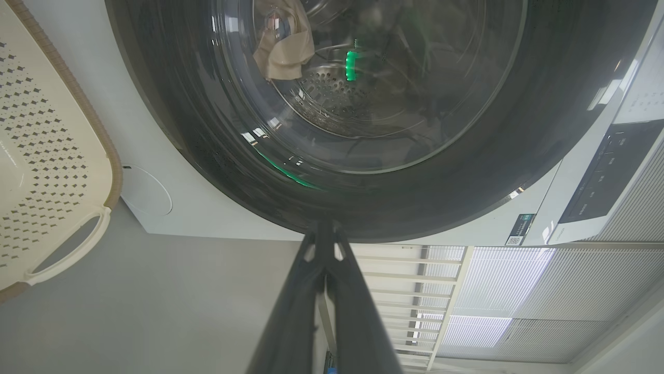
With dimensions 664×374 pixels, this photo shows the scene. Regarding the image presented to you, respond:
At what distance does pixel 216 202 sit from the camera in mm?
409

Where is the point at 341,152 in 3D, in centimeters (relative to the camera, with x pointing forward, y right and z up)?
(33.1, 1.3, 3.7)

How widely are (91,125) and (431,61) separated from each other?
41.4 centimetres

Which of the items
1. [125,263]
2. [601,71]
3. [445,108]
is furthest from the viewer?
[125,263]

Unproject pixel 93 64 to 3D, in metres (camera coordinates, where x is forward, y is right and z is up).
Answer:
(0.297, -0.295, 0.144)

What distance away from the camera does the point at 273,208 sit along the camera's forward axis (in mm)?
336

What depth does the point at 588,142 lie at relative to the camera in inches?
10.65

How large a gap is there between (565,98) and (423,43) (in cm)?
14.8

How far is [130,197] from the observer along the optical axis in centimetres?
43.9

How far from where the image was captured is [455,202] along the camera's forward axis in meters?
0.297

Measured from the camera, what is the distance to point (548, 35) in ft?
0.700

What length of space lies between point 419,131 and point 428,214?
0.103 m

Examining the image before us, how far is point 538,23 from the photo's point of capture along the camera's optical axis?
0.702ft

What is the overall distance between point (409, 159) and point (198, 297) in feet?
2.065

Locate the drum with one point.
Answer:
(332,99)

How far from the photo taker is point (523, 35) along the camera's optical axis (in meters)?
0.223

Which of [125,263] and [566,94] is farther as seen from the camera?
[125,263]

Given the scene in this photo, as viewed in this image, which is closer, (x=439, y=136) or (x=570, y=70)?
(x=570, y=70)
